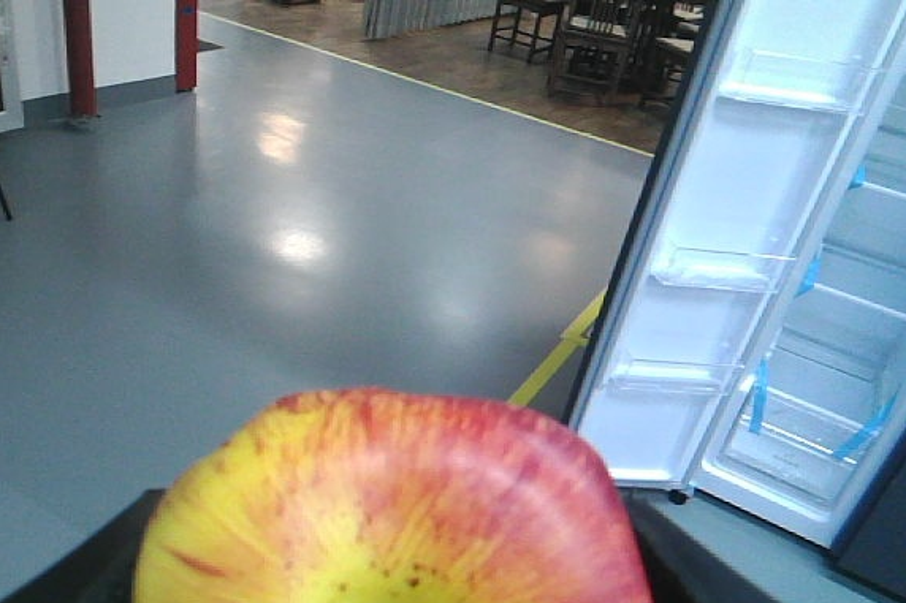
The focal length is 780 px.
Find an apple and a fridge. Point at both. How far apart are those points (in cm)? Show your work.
Apple: pixel (396, 576), depth: about 8.6 cm
Fridge: pixel (742, 388), depth: about 188.0 cm
Offset in the image plane: about 82.0 cm
Depth offset = 188.0 - 8.6 = 179.4 cm
Distance = sqrt(offset in the image plane^2 + depth offset^2) = sqrt(82.0^2 + 179.4^2) = 197.3 cm
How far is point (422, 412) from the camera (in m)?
0.096
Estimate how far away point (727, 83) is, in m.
1.402
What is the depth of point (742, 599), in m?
0.086
